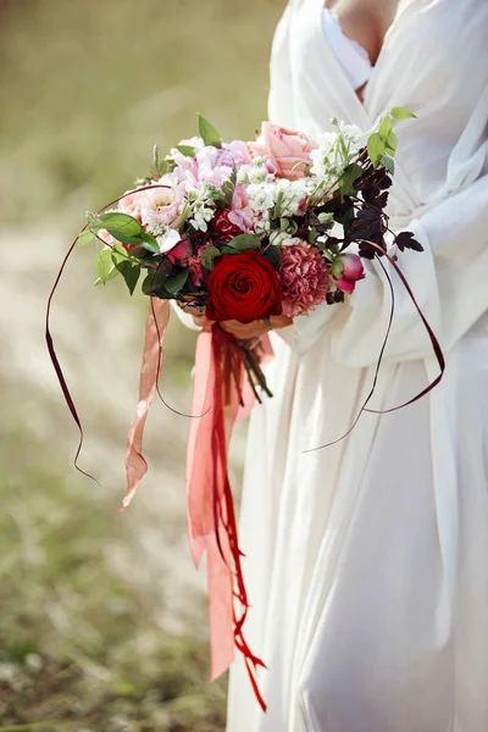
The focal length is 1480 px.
(1) The bouquet located at (238, 273) width? Answer in meters. No need to be exact.
Solution: 0.4 m
(2) Is the bouquet located at (238, 273) or the pink flower located at (303, 278) the larger object?
Solution: the bouquet
(3) please estimate depth for the pink flower located at (303, 278)
Answer in meters. No need to be exact.
Solution: 1.4 m
(4) From the camera, how far is the bouquet located at (238, 273)? Answer in meters. No need to be exact.
Solution: 1.4 m
